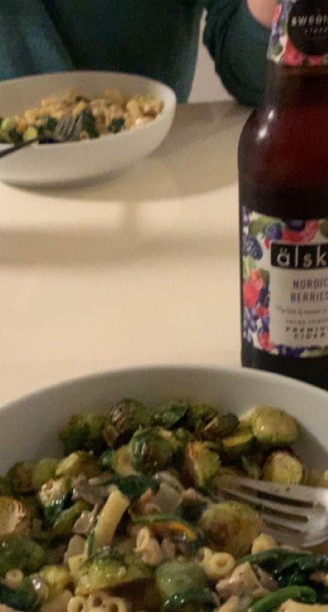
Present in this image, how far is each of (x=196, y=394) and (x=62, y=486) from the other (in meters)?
0.13

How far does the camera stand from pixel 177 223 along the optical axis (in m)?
1.07

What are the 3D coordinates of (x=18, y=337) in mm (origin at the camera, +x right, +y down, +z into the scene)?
(-142, 32, 871)

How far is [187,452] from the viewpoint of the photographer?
2.08 feet

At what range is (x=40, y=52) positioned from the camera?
1.68 m

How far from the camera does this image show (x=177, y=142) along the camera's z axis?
1302mm

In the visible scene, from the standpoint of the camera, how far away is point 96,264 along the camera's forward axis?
3.29 feet

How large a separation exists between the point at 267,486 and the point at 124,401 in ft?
0.40

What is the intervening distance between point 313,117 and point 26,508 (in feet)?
1.16

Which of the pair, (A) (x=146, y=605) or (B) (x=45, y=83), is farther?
(B) (x=45, y=83)

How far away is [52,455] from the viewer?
66 centimetres

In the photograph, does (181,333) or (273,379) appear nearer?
(273,379)

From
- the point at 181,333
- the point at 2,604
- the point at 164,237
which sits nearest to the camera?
the point at 2,604

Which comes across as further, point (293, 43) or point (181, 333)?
point (181, 333)

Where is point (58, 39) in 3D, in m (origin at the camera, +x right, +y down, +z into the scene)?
(-0.19, -0.49, 1.66)

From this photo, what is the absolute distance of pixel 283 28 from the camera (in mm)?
643

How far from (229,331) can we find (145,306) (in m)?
0.10

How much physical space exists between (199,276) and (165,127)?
31cm

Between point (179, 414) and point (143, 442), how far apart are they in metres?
0.04

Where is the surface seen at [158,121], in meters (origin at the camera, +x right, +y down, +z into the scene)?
(-0.01, -0.24, 1.17)

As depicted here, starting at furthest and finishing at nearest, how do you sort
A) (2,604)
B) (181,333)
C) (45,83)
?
(45,83)
(181,333)
(2,604)

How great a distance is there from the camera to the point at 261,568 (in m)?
0.55

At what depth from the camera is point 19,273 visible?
99cm
